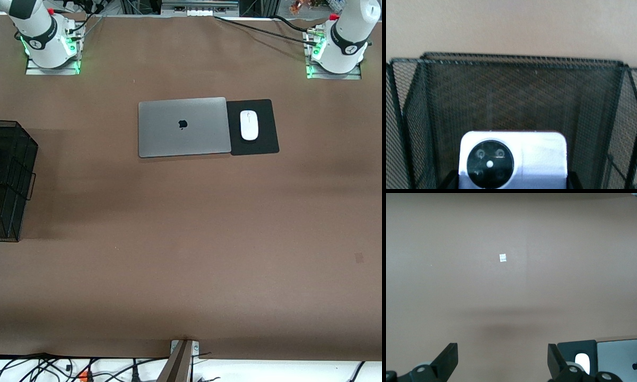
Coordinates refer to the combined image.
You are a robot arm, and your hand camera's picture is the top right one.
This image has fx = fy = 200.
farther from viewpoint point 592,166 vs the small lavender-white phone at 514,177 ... point 592,166
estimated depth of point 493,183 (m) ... 0.130
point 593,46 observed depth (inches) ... 9.6
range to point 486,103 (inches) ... 10.1
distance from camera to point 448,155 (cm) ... 27.4
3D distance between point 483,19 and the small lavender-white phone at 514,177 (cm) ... 17.3
